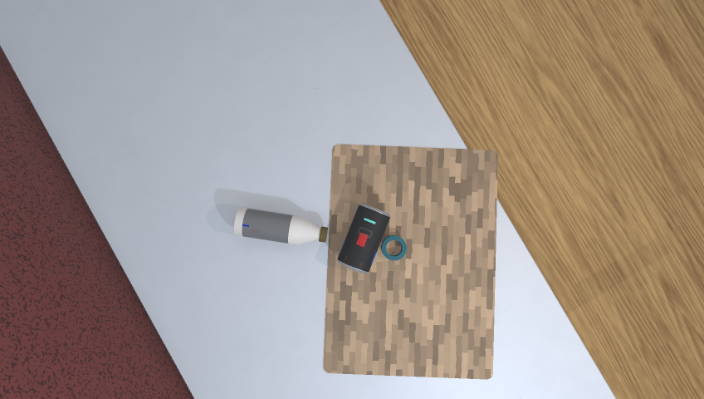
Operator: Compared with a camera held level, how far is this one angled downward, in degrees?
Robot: 87 deg
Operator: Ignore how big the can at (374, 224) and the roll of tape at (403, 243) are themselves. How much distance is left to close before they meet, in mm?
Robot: 8 millimetres
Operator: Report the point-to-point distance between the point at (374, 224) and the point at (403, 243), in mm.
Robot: 87 millimetres
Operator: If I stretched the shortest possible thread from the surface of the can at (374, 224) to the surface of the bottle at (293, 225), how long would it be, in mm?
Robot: 33 millimetres
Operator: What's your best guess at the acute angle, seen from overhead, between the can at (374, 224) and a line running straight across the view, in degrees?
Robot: 68 deg
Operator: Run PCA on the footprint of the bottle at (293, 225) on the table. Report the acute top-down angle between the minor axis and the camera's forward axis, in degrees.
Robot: 9 deg
